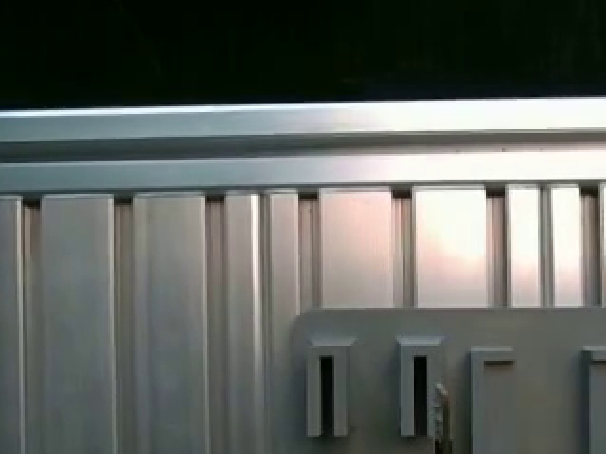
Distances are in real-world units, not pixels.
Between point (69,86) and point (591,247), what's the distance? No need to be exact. Approximately 105 centimetres.
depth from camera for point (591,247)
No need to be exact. Approximately 31 centimetres.
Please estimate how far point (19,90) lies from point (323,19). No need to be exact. Approximately 47 centimetres.
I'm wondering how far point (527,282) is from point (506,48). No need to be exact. Approximately 92 centimetres.
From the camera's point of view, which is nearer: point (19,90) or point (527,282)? Point (527,282).
